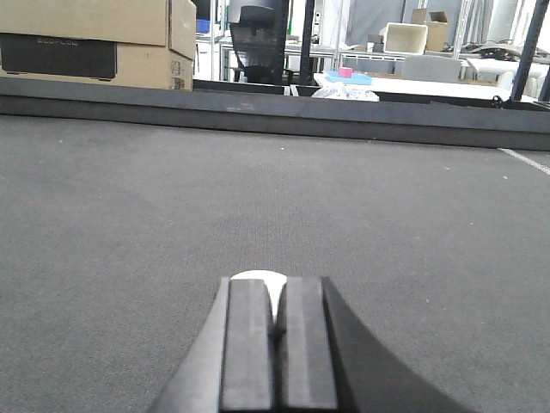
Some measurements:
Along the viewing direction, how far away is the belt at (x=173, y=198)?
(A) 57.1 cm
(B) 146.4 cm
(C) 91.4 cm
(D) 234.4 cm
(A)
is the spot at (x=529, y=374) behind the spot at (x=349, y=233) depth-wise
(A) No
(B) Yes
(A)
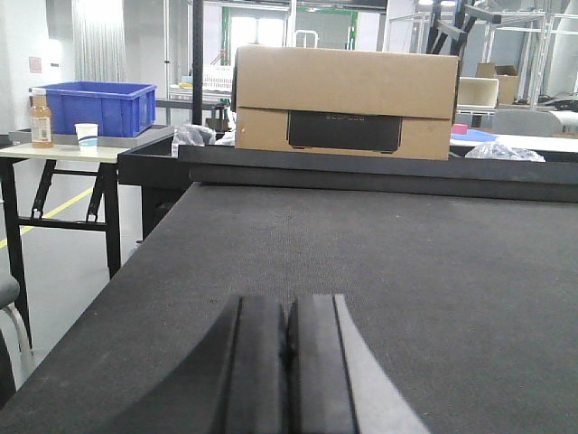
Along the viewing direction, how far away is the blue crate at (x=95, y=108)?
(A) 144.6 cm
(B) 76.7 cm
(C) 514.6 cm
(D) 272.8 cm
(A)
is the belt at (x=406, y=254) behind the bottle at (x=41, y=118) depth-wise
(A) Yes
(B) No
(B)
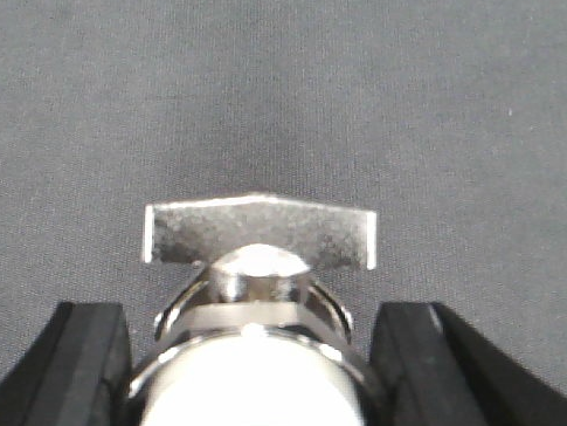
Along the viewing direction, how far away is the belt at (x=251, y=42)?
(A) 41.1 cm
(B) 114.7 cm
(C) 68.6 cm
(A)
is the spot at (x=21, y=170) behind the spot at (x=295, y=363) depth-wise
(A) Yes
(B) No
(A)
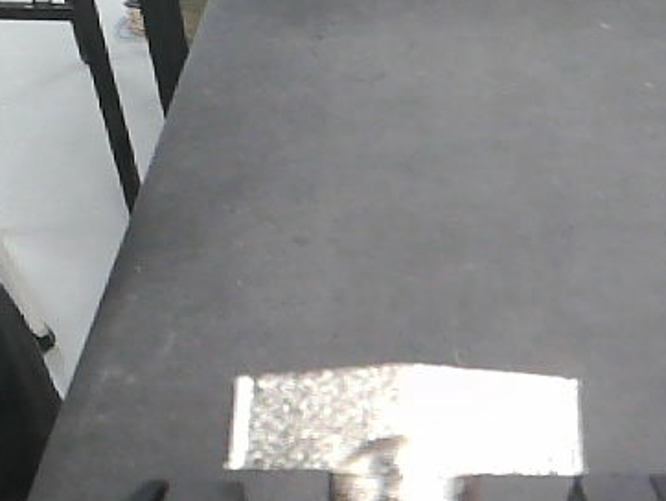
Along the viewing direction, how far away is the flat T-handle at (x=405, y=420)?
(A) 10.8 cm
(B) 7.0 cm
(A)
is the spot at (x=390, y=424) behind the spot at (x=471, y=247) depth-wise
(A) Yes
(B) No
(B)
